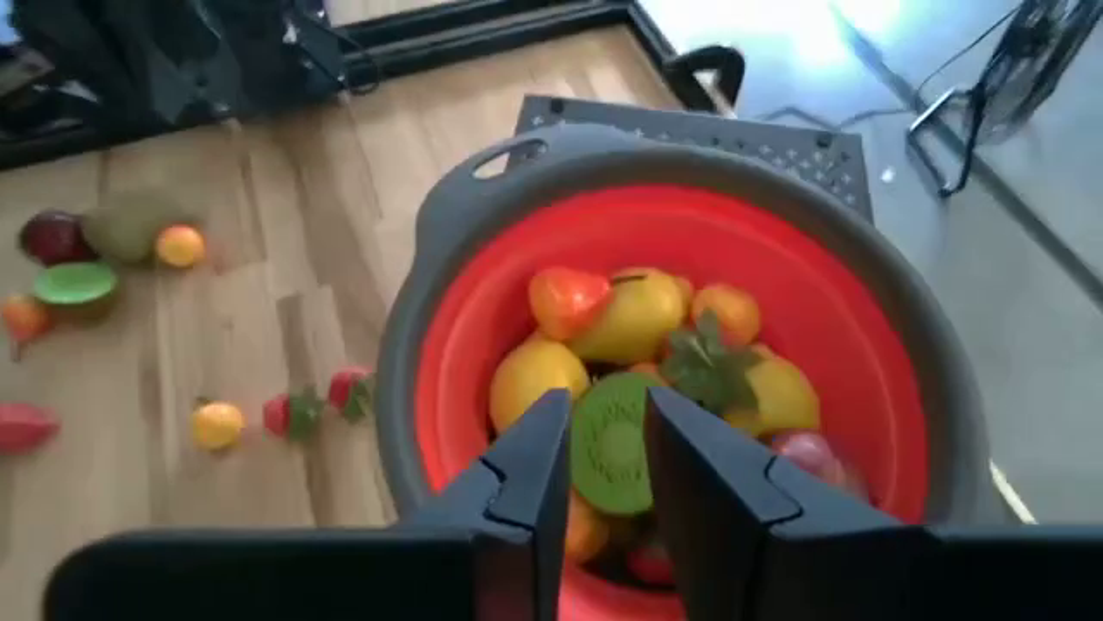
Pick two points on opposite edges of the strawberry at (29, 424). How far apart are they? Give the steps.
Physical size: about 3.2 cm
Edge pixels: (29, 404), (29, 451)
Size in the image = 451 - 404 = 47 px
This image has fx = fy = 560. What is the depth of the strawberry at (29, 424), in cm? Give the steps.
Depth = focal length * physical size / size in the image = 560 * 3.2 / 47 = 38.1 cm
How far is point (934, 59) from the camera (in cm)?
183.8
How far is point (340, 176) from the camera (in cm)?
50.1
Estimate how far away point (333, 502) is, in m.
0.369
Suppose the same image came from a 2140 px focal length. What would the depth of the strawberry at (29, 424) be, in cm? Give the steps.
Depth = focal length * physical size / size in the image = 2140 * 3.2 / 47 = 145.7 cm
